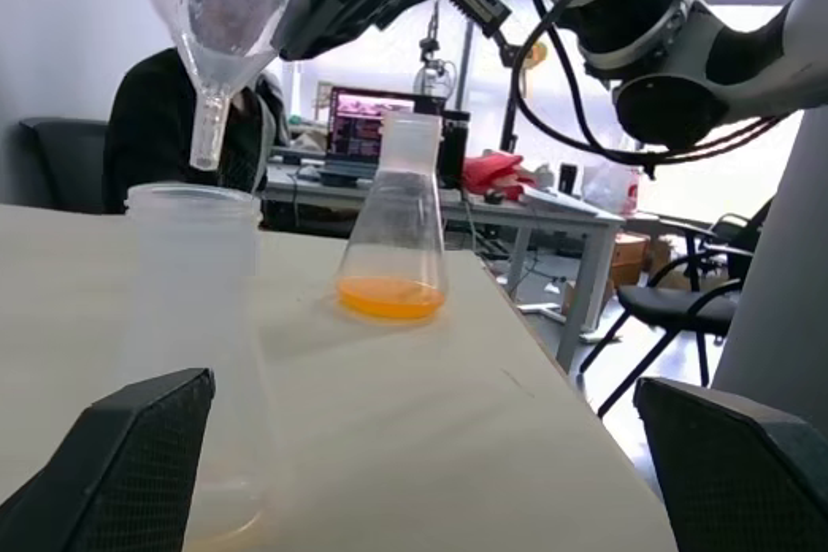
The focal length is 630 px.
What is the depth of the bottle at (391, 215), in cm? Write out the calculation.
Actual size ≈ 16.1 cm
Endpoints: (391, 113), (391, 318)
Apparent size = 318 - 113 = 205 px
Depth = focal length · actual size / apparent size = 630 · 16.1 / 205 = 49.5 cm
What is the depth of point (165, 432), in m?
0.081
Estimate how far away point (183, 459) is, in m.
0.089
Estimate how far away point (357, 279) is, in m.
0.515
